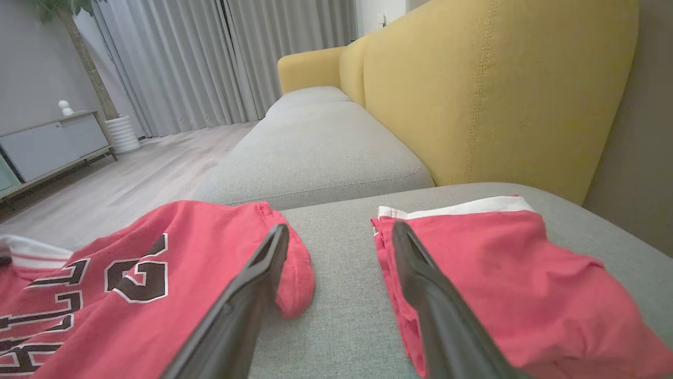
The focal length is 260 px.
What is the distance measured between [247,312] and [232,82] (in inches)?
146.68

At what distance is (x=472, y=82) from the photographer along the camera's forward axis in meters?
0.44

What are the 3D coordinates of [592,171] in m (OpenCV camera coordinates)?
(0.512, -0.078, 0.501)

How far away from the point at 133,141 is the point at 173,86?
90.8 cm

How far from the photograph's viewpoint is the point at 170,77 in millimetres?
3082

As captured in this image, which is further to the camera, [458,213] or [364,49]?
[364,49]

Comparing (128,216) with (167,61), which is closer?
(128,216)

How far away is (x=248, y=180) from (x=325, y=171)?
16.9cm

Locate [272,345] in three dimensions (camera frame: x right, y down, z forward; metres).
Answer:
(-0.046, 0.097, 0.186)

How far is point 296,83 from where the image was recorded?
2.53m

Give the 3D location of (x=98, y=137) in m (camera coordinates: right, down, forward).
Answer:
(-2.168, -0.667, 2.286)

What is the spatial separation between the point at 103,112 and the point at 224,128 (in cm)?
117.5

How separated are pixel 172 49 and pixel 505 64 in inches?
147.52

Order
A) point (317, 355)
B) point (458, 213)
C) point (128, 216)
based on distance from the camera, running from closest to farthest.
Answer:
point (317, 355), point (458, 213), point (128, 216)

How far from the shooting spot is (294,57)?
8.131 feet

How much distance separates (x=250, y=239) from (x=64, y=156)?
2.66m

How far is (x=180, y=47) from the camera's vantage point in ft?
9.65

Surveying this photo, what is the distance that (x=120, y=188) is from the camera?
1.74 metres

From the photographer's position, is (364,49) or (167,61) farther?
(167,61)

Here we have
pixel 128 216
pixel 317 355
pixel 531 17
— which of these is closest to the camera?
pixel 317 355

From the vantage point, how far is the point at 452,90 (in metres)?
0.48

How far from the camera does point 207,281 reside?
0.24 meters

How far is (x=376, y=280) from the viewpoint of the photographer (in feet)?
0.76
